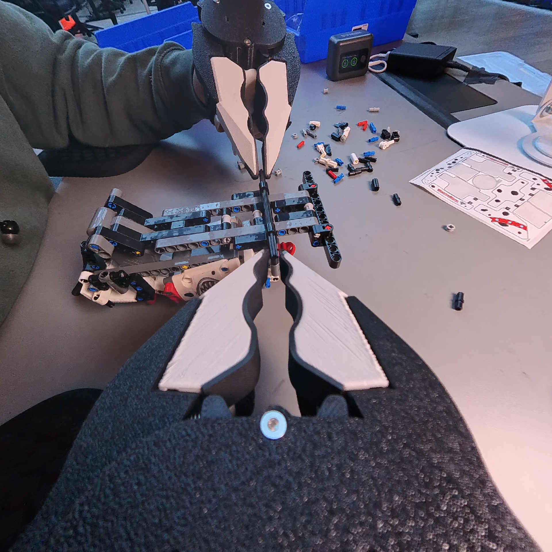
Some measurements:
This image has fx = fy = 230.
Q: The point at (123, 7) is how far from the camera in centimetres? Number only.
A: 409.3
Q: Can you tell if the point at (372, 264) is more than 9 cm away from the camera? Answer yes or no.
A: yes
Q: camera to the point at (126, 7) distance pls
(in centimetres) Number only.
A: 414.5
